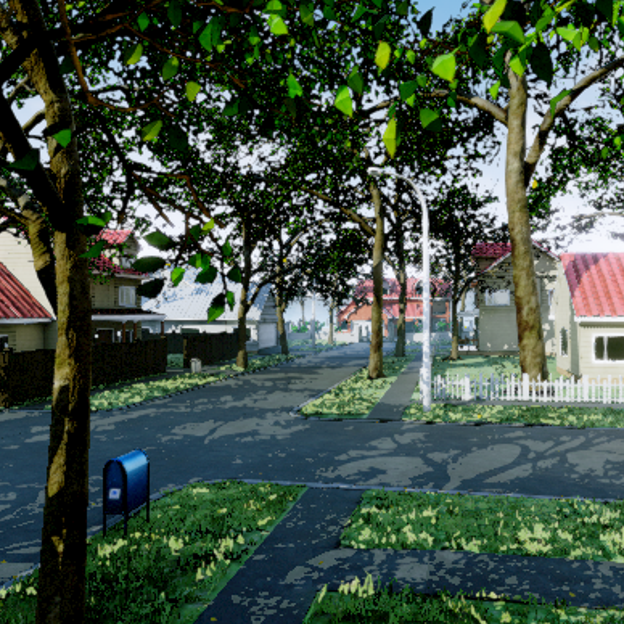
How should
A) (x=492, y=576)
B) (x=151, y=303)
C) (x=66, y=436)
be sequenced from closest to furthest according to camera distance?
(x=66, y=436) → (x=492, y=576) → (x=151, y=303)

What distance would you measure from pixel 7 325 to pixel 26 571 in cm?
2471

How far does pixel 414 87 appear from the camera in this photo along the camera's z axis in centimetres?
169

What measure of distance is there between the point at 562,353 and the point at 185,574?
2582cm

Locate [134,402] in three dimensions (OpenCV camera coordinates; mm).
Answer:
(-7308, 3822, 22638)

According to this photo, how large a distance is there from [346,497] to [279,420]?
26.4 feet

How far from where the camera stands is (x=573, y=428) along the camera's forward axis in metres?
15.7

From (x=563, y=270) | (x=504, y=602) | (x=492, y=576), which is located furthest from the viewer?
(x=563, y=270)

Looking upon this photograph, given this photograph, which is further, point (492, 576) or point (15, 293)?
point (15, 293)

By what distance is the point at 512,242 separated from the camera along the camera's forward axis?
21.5 meters

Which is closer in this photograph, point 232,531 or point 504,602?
point 504,602

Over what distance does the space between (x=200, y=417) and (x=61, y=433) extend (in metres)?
13.6

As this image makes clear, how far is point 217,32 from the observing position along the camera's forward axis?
2.36 m

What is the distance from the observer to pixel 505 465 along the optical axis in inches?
473

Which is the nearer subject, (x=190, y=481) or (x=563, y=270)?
(x=190, y=481)

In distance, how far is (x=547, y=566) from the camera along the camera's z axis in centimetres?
689

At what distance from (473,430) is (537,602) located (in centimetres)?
1004

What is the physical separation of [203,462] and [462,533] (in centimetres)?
720

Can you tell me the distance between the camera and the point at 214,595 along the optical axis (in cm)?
682

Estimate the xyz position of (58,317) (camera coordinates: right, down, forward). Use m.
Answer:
(-2.67, 0.06, 5.86)

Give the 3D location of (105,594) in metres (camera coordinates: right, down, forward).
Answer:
(-2.60, 3.63, 6.98)

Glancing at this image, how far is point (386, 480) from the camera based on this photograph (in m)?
11.3

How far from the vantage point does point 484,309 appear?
135 feet
